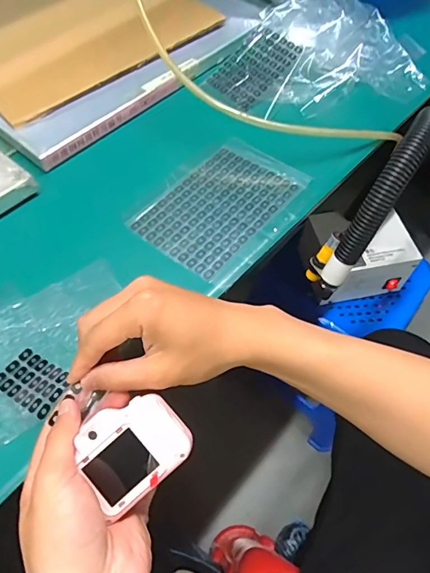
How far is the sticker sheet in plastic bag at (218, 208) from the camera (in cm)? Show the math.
Endpoints: (266, 156), (172, 261)
Actual size ≈ 15.1 cm
Size in the image = sqrt((266 - 172)^2 + (261 - 156)^2) = 141 px
Focal length ≈ 430 px
Distance from the camera = focal length * actual size / size in the image = 430 * 15.1 / 141 = 46.0 cm
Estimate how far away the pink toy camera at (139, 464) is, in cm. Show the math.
Endpoints: (89, 484), (173, 411)
Actual size ≈ 7.7 cm
Size in the image = sqrt((173 - 89)^2 + (484 - 411)^2) = 111 px
Distance from the camera = focal length * actual size / size in the image = 430 * 7.7 / 111 = 29.8 cm
